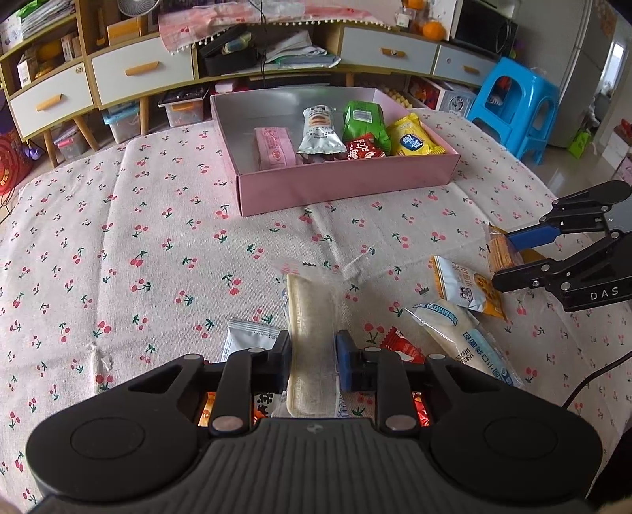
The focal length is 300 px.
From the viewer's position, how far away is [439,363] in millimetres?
89

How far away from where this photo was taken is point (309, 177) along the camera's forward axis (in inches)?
9.45

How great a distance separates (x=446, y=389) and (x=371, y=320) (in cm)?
12.7

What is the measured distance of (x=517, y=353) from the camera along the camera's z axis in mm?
193

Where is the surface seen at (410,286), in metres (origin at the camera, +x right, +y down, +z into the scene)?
(0.077, 0.014, 0.224)

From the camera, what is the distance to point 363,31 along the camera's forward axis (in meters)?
0.830

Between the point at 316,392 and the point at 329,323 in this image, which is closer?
the point at 316,392

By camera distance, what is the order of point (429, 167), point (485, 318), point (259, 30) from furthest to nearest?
point (259, 30)
point (429, 167)
point (485, 318)

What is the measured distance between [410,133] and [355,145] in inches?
3.66

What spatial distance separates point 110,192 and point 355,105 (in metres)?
0.308

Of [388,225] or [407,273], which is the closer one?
[407,273]

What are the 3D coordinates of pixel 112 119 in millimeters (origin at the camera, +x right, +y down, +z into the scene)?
(-748, -555, 803)

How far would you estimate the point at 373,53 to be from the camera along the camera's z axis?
92.3 cm

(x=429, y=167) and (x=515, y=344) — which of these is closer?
(x=515, y=344)

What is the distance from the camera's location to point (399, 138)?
0.319 meters

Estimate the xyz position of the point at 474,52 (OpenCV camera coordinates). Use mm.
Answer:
(780, -1043, 966)

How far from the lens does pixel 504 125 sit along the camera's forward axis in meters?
0.995

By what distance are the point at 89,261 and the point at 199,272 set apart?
11.4 cm

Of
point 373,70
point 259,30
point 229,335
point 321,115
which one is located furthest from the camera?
point 373,70

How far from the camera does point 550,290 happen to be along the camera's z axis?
0.480 ft

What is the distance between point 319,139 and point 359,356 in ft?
0.771

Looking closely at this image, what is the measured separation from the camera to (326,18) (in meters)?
0.762

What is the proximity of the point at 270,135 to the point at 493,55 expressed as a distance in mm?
1495
